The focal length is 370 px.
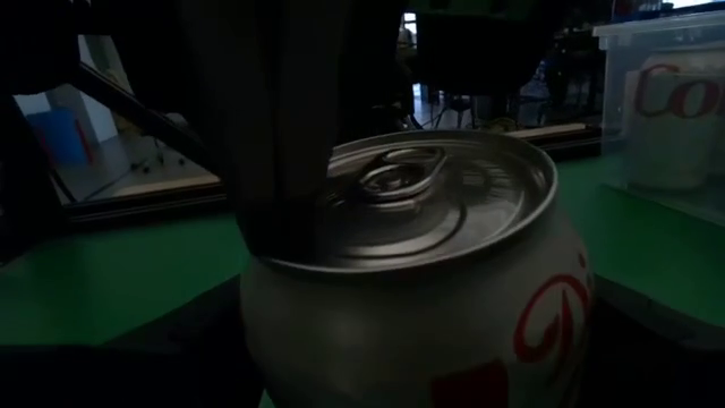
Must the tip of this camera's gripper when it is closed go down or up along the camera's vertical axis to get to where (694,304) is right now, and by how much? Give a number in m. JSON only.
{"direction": "down", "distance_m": 0.038}

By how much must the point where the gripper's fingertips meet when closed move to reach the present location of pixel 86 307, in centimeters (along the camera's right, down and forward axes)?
(-21.0, 5.5, 15.3)

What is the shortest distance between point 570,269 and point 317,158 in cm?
5.4

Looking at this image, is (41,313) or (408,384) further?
(41,313)

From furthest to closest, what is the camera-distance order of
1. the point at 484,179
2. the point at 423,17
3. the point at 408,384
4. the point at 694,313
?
the point at 694,313, the point at 423,17, the point at 484,179, the point at 408,384

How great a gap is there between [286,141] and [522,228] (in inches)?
1.79

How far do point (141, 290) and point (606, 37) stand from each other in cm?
44.6

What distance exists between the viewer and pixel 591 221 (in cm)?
31.3

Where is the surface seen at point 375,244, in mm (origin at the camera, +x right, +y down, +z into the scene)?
(2, 8, 74)

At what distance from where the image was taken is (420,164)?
98 mm

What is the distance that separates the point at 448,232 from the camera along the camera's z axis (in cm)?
7.5

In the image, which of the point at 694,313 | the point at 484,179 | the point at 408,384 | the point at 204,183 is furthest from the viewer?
the point at 204,183

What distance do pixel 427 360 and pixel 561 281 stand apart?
30 mm

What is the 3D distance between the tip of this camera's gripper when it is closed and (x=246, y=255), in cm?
23.2

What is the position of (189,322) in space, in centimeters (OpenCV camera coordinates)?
(-3.1, 2.1, 6.6)

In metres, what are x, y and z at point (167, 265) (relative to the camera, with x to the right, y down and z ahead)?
(-0.165, 0.051, 0.308)

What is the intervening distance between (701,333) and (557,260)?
0.024 meters

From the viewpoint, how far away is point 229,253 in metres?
0.319

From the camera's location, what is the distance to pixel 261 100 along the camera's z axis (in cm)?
6.4

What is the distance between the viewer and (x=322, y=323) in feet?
0.214

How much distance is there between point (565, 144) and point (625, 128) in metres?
0.139

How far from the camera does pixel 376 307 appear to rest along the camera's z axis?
63mm

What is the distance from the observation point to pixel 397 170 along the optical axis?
3.85 inches

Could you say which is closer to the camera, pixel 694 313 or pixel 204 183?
pixel 694 313

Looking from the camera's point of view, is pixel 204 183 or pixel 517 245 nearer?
pixel 517 245

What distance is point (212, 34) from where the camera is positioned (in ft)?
0.206

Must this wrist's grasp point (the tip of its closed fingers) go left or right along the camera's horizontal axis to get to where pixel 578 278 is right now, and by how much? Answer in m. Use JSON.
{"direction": "right", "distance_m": 0.032}
